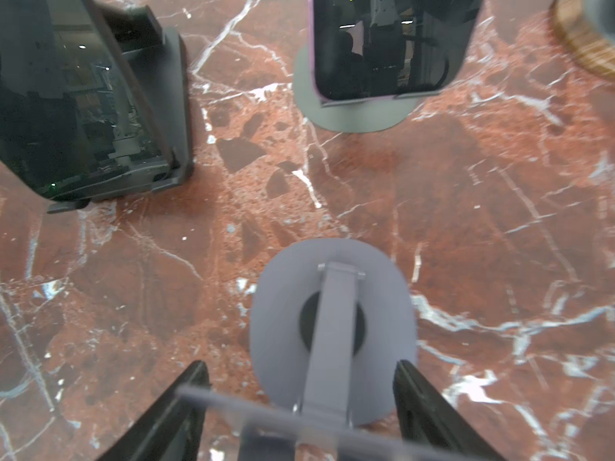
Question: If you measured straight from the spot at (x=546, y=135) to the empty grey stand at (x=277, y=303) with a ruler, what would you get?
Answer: about 7.2 in

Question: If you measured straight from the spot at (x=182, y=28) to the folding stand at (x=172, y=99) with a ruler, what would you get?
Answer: about 2.9 in

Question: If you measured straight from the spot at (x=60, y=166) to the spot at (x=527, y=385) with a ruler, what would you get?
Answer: about 9.5 in

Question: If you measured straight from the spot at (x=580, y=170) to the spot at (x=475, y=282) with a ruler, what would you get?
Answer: about 3.6 in

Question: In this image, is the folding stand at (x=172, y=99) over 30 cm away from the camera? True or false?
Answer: false

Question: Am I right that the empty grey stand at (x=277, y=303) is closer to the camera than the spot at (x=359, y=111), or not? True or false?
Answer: true

